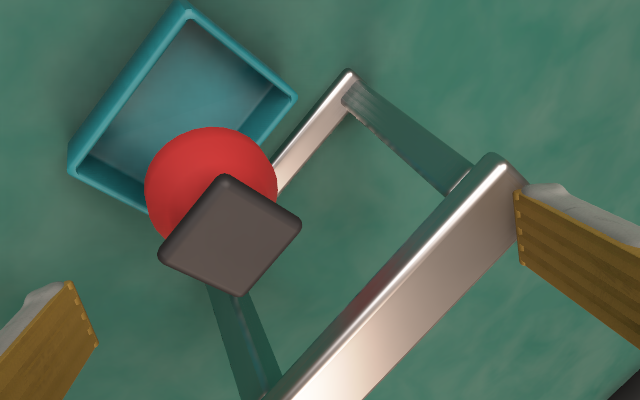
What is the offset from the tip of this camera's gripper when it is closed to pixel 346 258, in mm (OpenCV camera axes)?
(19, 12, 129)

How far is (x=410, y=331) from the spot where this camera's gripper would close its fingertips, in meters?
0.040

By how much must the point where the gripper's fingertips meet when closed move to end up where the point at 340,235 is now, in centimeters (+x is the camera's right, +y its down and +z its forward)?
(1.5, -0.1, 11.9)

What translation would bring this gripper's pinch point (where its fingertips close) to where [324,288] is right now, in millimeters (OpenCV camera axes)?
(7, 30, 134)

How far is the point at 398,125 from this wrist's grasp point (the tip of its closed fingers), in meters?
0.069

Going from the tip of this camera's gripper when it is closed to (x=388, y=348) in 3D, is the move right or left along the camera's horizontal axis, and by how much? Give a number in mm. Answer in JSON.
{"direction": "right", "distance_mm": 27}

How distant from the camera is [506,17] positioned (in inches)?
10.23

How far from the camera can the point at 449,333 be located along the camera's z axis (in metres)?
0.369

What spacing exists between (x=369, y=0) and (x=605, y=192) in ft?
0.727

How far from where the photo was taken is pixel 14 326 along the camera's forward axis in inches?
5.73

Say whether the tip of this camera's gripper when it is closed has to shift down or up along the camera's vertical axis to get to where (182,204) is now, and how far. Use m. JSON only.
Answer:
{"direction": "up", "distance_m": 0.019}

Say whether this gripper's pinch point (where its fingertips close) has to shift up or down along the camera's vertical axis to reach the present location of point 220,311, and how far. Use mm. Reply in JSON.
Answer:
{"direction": "down", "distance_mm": 27}

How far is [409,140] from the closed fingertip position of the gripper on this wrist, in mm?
62

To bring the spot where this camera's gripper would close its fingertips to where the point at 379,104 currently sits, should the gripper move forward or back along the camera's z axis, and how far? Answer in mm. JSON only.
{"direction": "forward", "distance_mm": 49}

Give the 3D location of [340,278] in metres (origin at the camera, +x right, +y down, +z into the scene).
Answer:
(0.012, 0.044, 0.306)

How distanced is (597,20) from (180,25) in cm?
21.7

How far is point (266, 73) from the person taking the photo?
205mm

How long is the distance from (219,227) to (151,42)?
0.091 metres

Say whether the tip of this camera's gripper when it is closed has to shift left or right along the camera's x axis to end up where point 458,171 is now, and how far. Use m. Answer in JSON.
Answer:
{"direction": "right", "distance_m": 0.049}

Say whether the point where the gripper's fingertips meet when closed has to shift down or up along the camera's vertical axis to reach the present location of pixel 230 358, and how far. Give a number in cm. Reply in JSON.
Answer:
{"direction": "down", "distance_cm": 4.2}
